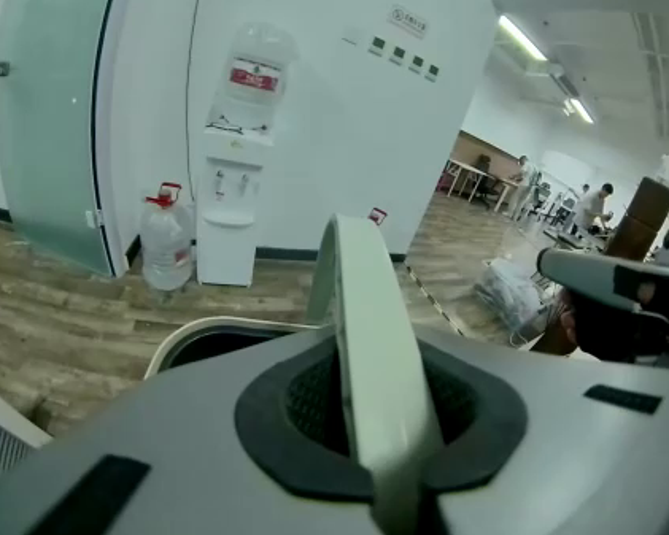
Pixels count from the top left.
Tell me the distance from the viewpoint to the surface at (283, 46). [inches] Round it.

26 in.

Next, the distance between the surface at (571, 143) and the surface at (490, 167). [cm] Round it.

213 cm.

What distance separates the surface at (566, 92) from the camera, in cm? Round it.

195 cm.

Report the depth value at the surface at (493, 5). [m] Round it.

0.68 m.

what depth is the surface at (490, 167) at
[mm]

3702 mm.

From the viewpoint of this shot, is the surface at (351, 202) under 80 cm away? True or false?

False.

